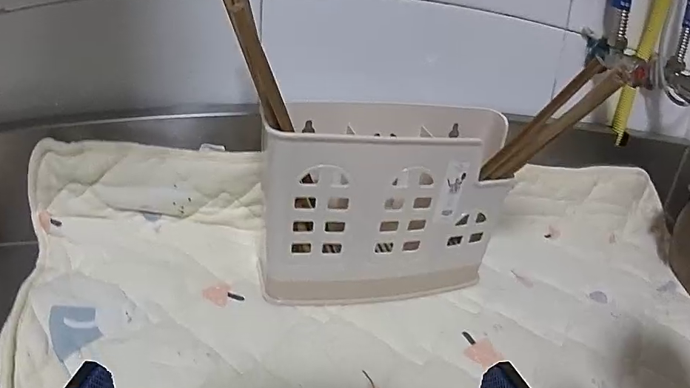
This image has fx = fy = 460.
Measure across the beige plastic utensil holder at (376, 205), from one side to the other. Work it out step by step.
True size ~ 15.2 cm
Edge pixels: (387, 299), (389, 104)
Size in the image = sqrt((389 - 387)**2 + (299 - 104)**2) = 195 px
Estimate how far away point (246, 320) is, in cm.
33.1
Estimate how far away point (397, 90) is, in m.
0.42
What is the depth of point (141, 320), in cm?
31.8
